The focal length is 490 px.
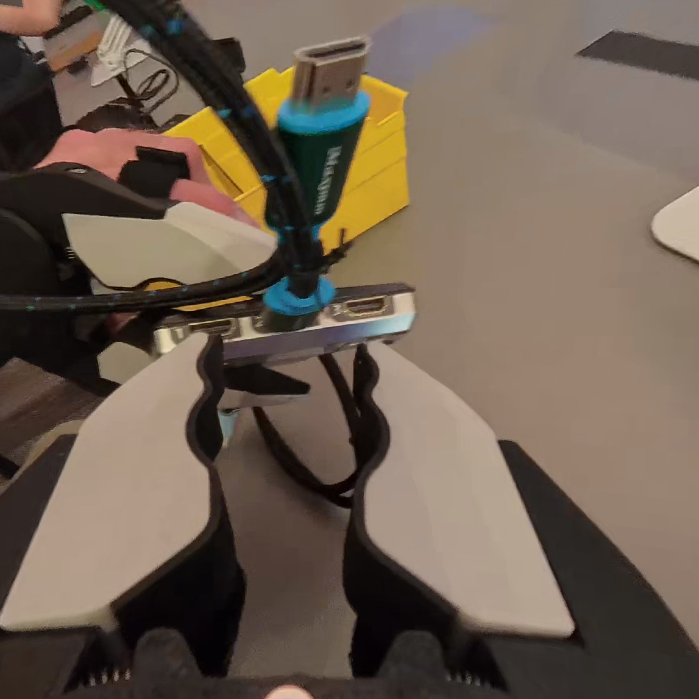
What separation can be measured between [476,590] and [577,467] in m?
0.251

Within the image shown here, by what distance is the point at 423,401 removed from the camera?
0.339 ft

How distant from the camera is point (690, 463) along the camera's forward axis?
27.9 cm

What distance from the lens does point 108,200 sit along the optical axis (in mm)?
160

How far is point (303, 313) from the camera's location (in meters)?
0.146

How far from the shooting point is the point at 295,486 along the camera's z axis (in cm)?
32.3

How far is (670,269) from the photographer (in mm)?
365

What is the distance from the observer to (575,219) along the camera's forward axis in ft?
1.375

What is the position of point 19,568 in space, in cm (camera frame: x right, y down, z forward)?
(-4.5, 3.0, 5.9)

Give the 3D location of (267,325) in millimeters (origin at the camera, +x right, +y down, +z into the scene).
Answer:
(-27, -7, 152)

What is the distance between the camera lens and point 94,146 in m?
0.211

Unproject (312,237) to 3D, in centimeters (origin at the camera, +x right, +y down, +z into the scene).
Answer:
(-0.9, -2.4, 10.8)

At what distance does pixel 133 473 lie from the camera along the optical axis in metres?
0.077
